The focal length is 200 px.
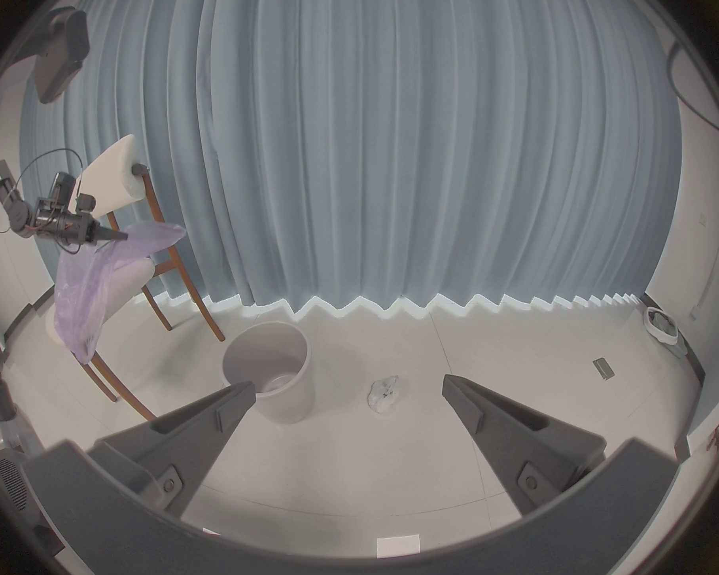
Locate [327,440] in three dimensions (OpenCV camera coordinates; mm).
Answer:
(-84, 421, 482)

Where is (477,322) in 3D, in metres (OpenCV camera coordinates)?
(0.542, 0.158, 0.862)

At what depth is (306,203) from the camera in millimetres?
726

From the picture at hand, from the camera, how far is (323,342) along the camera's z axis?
78.0 centimetres

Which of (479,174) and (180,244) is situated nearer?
(479,174)

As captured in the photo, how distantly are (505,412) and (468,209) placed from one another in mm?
823

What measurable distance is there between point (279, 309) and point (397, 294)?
0.56 meters

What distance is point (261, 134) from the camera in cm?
48.9

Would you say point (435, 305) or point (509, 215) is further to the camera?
point (435, 305)

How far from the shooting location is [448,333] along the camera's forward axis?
0.81 m

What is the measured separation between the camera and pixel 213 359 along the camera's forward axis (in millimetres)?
665

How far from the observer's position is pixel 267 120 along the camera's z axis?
477 millimetres

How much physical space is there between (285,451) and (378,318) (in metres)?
0.61

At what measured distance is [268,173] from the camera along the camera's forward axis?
0.56 meters

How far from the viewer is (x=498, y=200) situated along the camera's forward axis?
0.62 metres

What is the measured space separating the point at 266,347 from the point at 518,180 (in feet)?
3.52

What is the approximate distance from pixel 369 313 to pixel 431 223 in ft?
1.52

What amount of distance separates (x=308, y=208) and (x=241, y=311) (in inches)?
23.26

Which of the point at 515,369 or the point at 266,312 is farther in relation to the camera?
the point at 266,312

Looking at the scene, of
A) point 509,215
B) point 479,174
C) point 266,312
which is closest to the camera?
point 479,174

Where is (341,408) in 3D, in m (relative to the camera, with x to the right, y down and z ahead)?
(-0.053, 0.364, 0.565)

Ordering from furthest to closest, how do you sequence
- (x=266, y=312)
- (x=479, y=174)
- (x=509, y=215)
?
(x=266, y=312) > (x=509, y=215) > (x=479, y=174)

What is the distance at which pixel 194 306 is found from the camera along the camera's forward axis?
895 mm
